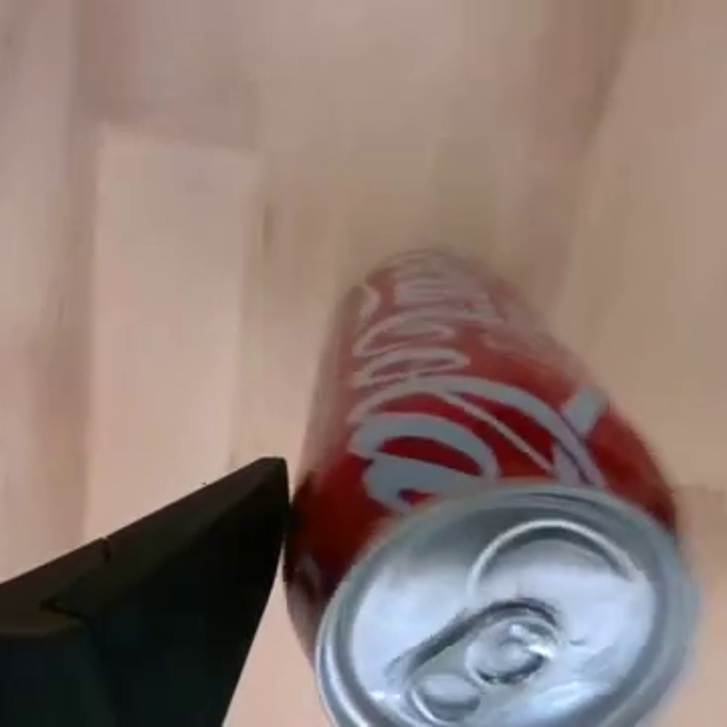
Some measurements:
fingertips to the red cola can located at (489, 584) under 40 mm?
yes
